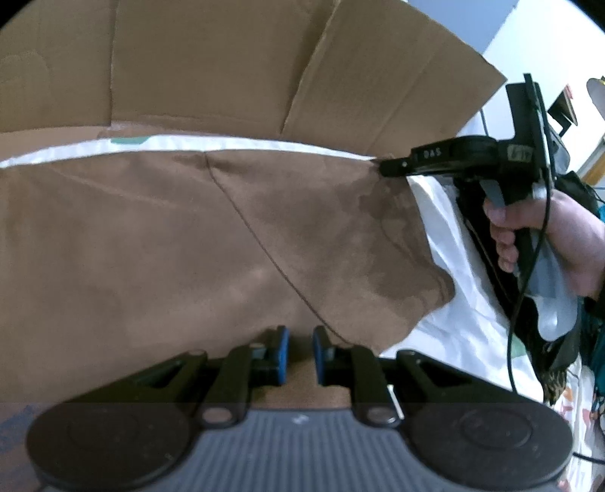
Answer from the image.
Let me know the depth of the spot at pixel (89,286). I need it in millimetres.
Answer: About 123 mm.
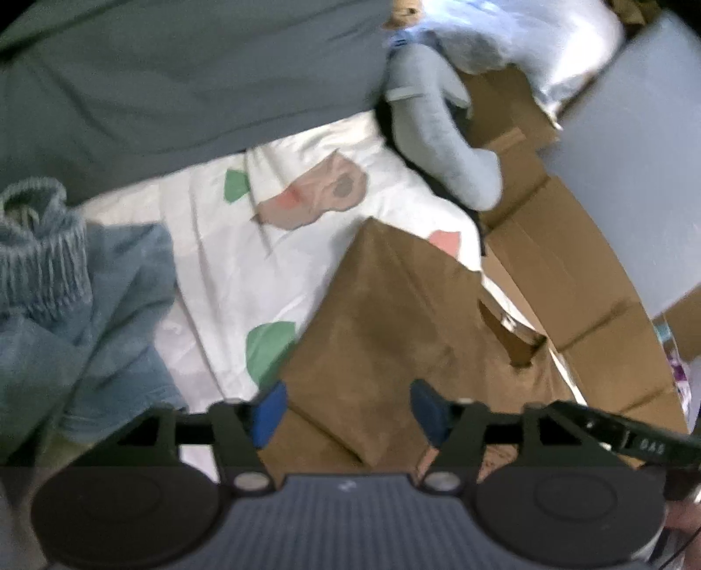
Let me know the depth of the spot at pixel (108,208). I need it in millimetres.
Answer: About 249 mm.
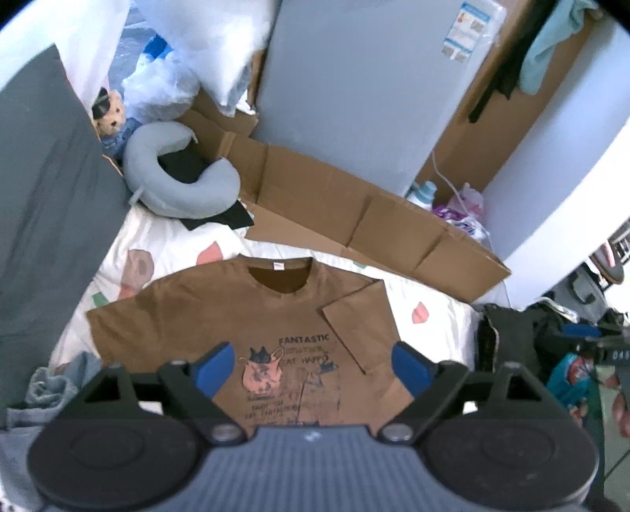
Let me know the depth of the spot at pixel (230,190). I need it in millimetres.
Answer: About 643 mm.
